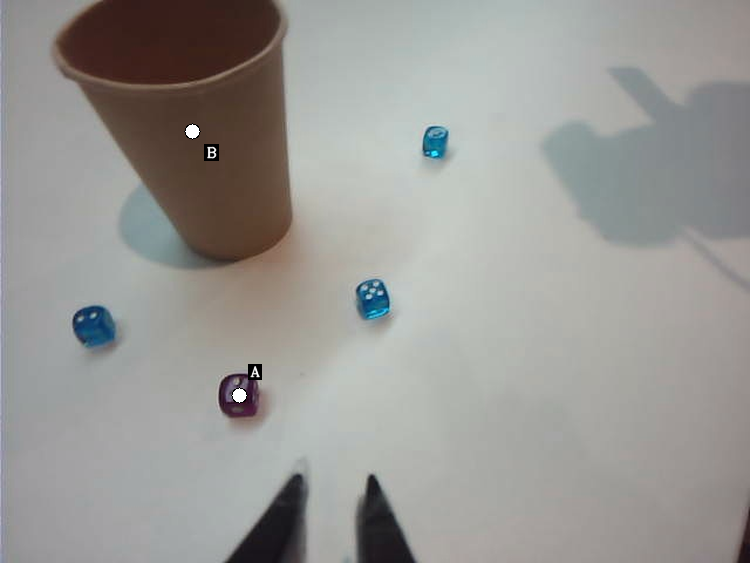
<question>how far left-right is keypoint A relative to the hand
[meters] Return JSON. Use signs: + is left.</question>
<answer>{"left_m": 0.043}</answer>
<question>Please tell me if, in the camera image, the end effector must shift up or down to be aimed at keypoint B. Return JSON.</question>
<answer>{"estimate": "up"}</answer>
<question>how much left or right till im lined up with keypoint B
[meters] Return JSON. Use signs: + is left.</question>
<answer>{"left_m": 0.055}</answer>
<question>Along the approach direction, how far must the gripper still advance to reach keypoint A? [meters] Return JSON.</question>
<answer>{"estimate_m": 0.081}</answer>
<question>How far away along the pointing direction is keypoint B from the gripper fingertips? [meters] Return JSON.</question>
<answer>{"estimate_m": 0.112}</answer>
